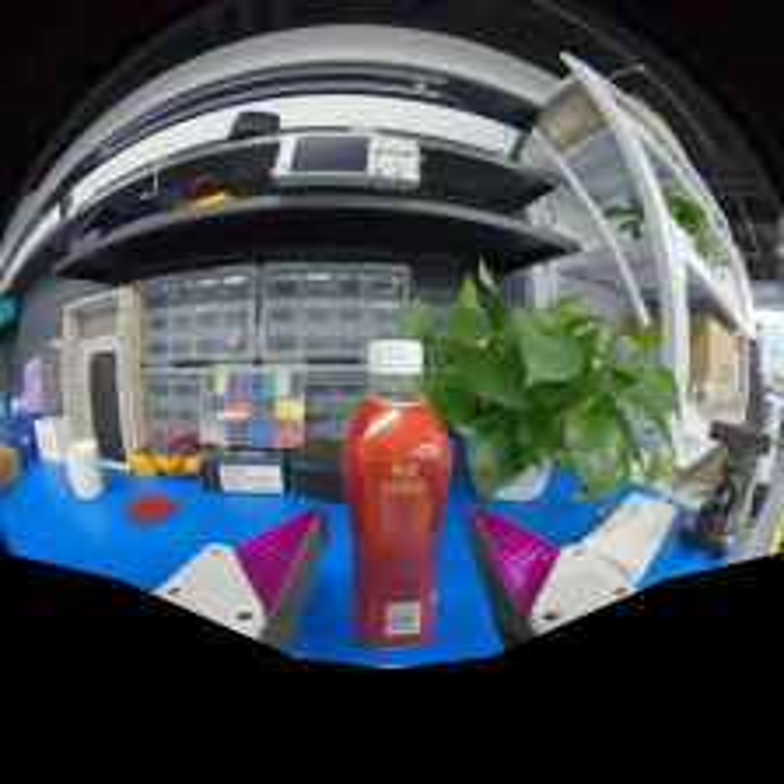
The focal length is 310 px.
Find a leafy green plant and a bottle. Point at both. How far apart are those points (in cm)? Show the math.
Leafy green plant: pixel (586, 397), depth ≈ 28.8 cm
Bottle: pixel (397, 456), depth ≈ 14.2 cm
Difference across the image ≈ 21.1 cm
Depth difference = 28.8 - 14.2 = 14.6 cm
Total distance = √(difference across the image² + depth difference²) = √(21.1² + 14.6²) = 25.7 cm
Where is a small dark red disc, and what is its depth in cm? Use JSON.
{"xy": [148, 509], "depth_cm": 30.5}
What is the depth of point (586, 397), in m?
0.288
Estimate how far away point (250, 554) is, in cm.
9.5
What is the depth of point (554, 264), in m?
0.749
